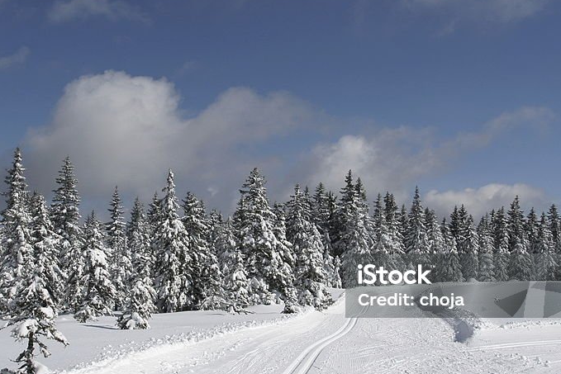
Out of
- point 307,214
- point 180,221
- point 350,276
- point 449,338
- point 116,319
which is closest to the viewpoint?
point 449,338

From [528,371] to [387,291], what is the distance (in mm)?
49266

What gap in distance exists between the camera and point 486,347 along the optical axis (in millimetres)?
20228

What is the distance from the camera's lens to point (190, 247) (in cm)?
3898

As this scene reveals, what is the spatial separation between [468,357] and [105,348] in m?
13.6

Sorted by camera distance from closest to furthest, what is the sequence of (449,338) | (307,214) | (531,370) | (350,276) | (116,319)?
(531,370) < (449,338) < (116,319) < (307,214) < (350,276)

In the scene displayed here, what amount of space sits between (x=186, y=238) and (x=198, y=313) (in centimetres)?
637

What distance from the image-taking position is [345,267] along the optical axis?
70.0 meters

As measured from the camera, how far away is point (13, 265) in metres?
28.1

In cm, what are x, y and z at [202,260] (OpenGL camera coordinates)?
(-678, -638, -4120)

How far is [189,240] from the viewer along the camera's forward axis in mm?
39353

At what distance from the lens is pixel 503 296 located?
45.0 meters

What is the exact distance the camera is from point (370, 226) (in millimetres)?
72617

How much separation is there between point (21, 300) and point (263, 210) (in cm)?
2916

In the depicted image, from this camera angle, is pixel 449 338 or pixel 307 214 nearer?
pixel 449 338

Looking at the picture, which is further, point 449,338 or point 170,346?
point 449,338

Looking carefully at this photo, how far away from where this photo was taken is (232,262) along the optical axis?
131 feet

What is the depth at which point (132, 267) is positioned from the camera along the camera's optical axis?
111 ft

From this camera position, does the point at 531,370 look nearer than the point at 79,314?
Yes

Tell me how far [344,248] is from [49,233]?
149ft

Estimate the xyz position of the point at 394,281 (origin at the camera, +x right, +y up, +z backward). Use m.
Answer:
(17.56, -14.66, -75.11)

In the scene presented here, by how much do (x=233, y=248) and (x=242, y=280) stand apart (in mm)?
2929

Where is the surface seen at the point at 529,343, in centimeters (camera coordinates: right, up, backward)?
(1092, -690, -2157)
